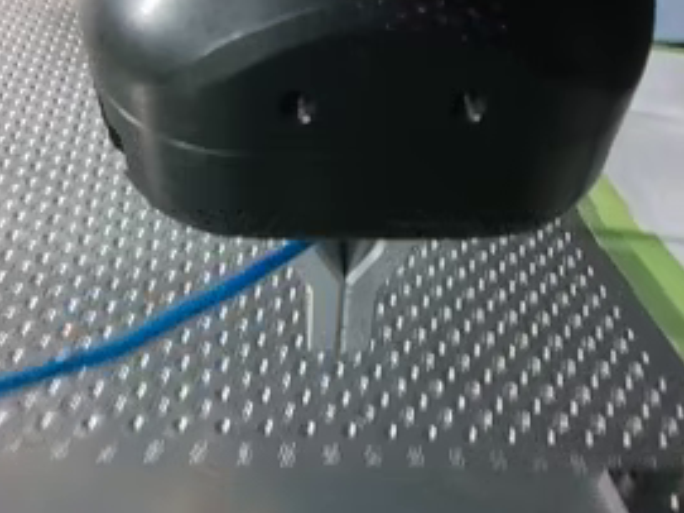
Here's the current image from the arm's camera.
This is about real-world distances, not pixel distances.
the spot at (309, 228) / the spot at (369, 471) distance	266 millimeters.
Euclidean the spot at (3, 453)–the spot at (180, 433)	75 millimeters.
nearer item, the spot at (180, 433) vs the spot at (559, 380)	The spot at (180, 433).
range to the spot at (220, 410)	355 millimeters.
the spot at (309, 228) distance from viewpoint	96 millimeters.
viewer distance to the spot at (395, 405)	380 millimeters.
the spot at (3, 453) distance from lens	312 millimeters.
